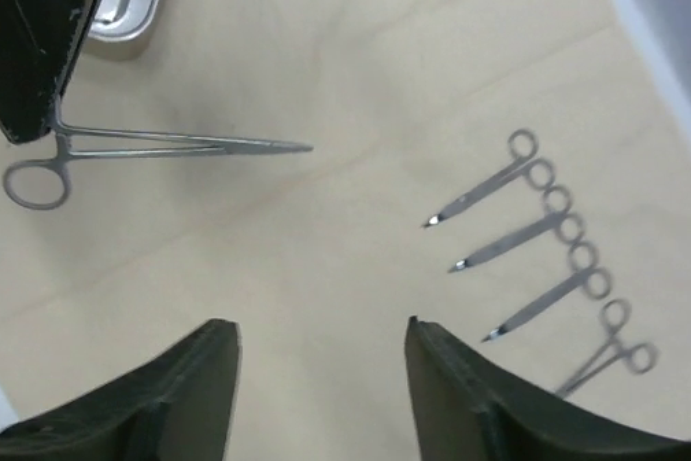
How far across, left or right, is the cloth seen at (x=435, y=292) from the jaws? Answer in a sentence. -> The arm's lateral step to align the jaws with the cloth seen at (x=435, y=292) is 9.3 centimetres right.
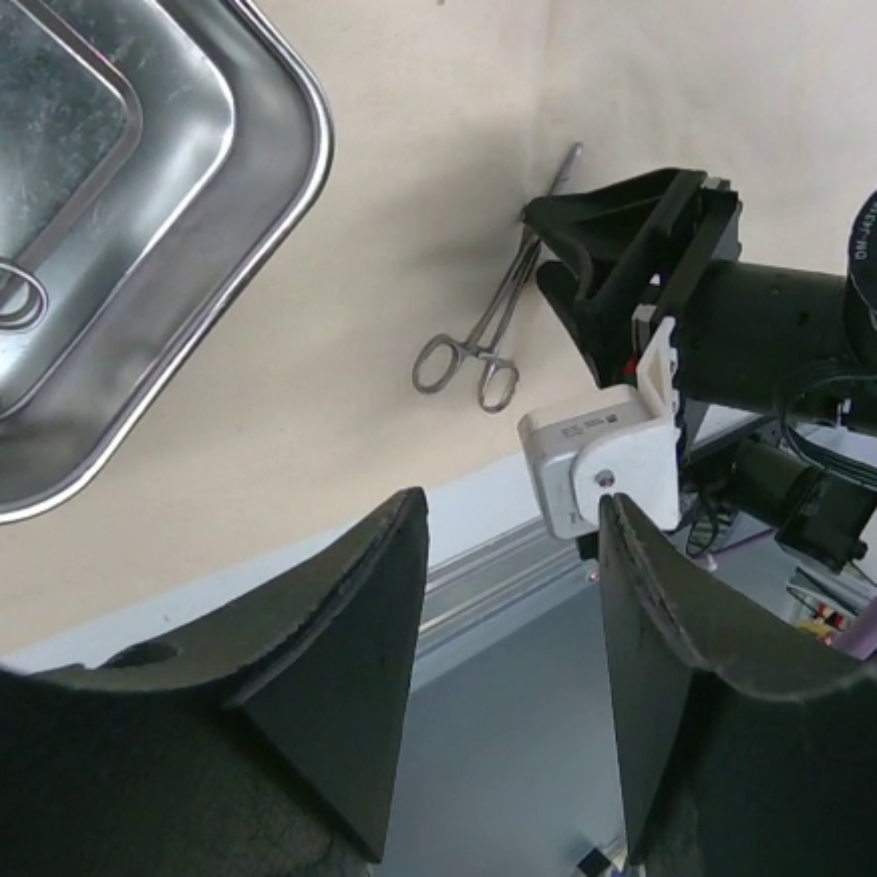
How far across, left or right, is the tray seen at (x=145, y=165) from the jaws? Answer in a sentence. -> The arm's lateral step to align the jaws with the tray seen at (x=145, y=165) is 12.1 centimetres left.
